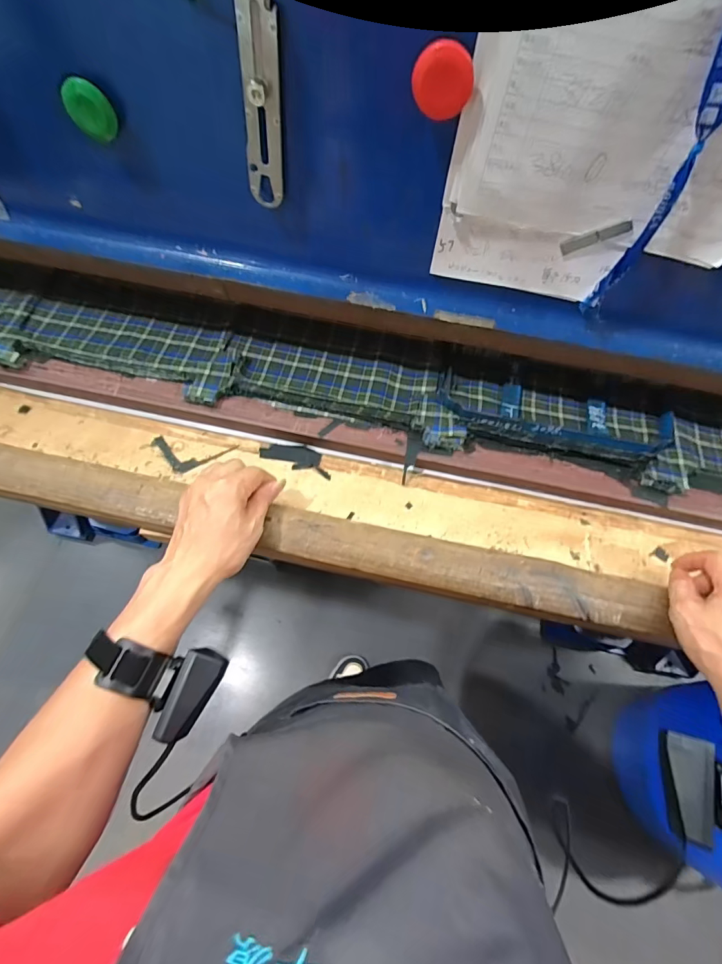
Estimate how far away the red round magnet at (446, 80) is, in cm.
28.1
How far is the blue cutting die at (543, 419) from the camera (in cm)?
49.4
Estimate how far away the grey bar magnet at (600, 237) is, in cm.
35.2
